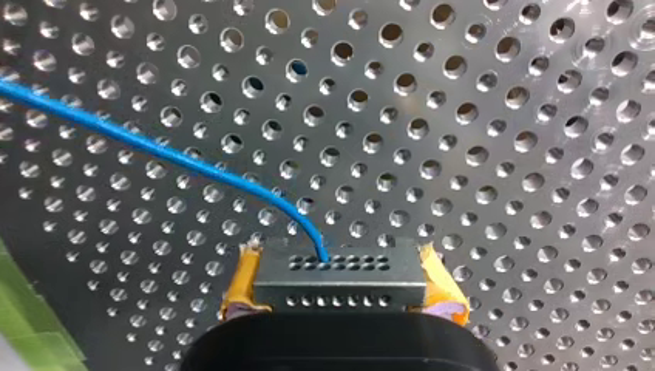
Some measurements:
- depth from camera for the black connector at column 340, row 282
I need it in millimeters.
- around 108 mm
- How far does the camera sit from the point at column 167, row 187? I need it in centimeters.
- around 22.3 cm
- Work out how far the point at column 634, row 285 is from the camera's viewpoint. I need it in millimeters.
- around 226 mm
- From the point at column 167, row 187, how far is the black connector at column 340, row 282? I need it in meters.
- around 0.142 m
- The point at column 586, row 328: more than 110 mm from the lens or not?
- yes
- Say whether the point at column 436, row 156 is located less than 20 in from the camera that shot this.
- yes
